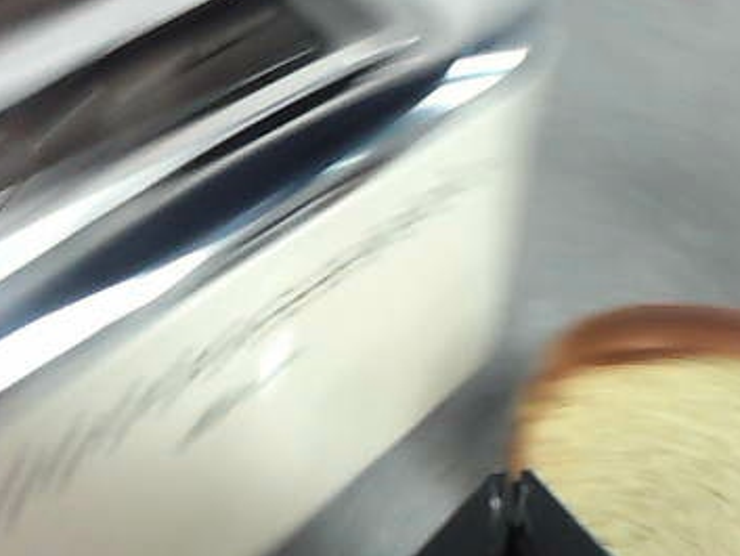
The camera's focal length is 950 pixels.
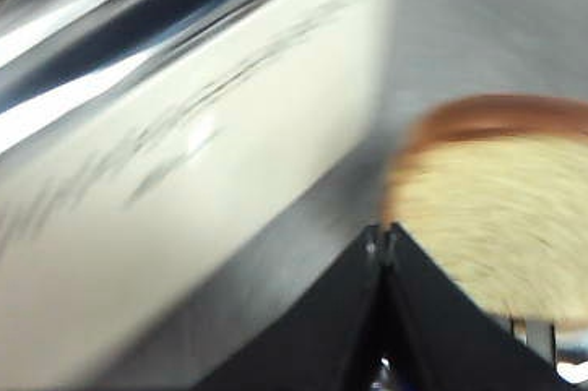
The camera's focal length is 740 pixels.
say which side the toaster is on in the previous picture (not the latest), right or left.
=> left
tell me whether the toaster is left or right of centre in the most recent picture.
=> left
